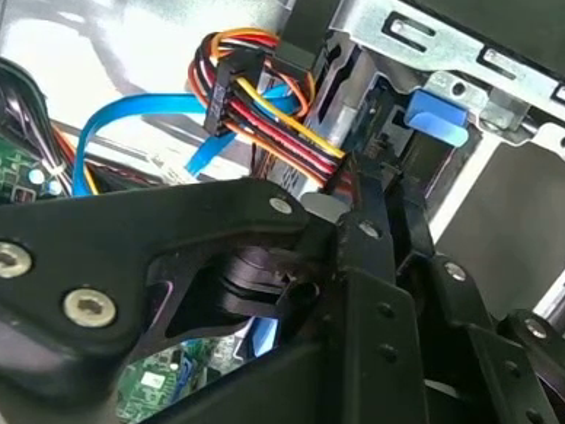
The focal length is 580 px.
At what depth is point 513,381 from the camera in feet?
0.295

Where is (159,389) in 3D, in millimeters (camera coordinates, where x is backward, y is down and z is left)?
(-391, 119, 81)

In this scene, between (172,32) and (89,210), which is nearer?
(89,210)

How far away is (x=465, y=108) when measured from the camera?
0.150 meters

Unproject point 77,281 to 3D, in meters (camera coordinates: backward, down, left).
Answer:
(-0.076, 0.009, 0.026)

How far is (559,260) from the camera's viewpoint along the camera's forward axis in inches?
7.13

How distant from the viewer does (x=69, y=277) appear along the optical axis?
76mm

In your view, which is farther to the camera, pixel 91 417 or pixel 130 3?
pixel 130 3

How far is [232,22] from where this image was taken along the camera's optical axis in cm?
29.4

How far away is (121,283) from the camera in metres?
0.079

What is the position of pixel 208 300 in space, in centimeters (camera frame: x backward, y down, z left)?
(-11.5, 1.8, 1.4)

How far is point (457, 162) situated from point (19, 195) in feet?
0.789

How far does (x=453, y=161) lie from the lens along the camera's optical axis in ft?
0.534

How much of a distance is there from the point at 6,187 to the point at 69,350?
27.6cm

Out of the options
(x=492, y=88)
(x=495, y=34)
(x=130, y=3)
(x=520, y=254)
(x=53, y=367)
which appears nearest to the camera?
(x=53, y=367)

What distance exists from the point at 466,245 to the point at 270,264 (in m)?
0.177

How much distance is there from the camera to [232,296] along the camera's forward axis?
0.116 meters

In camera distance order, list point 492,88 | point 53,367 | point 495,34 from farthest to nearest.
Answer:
1. point 492,88
2. point 495,34
3. point 53,367

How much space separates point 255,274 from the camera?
0.374 ft

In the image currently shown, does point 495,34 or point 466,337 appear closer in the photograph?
point 466,337

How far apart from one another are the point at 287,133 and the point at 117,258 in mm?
84

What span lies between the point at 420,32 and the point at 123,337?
0.095 metres

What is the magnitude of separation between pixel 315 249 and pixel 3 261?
0.200ft
